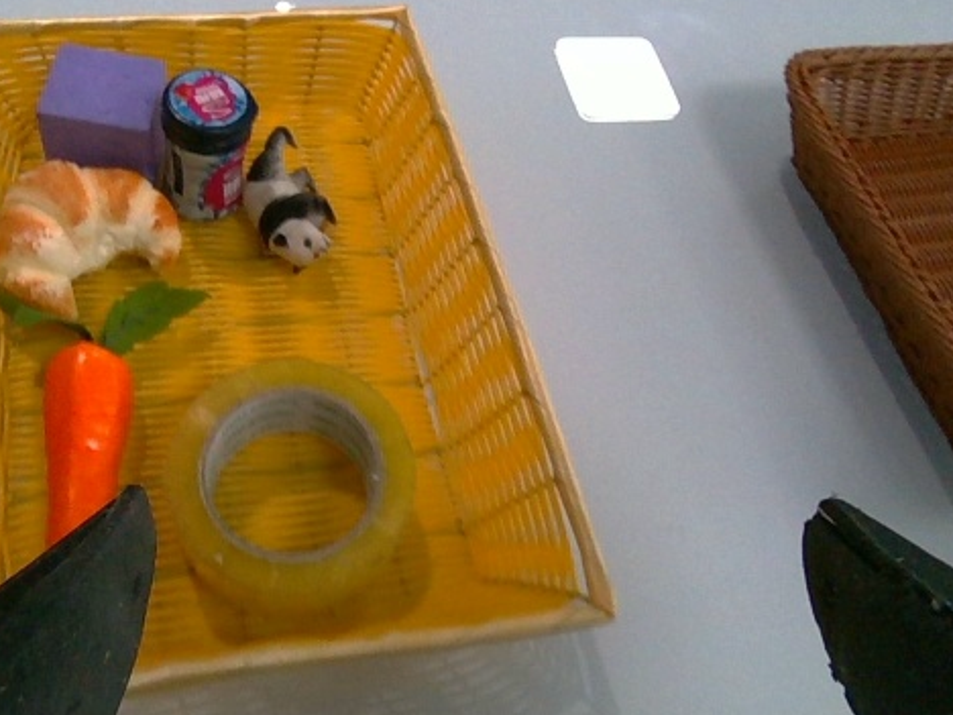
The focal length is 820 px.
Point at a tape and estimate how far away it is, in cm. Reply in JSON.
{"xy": [279, 396], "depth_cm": 37.4}
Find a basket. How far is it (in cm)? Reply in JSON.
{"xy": [921, 145], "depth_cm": 61.2}
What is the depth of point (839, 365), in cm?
50.2
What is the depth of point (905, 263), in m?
0.465
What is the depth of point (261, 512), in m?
0.392
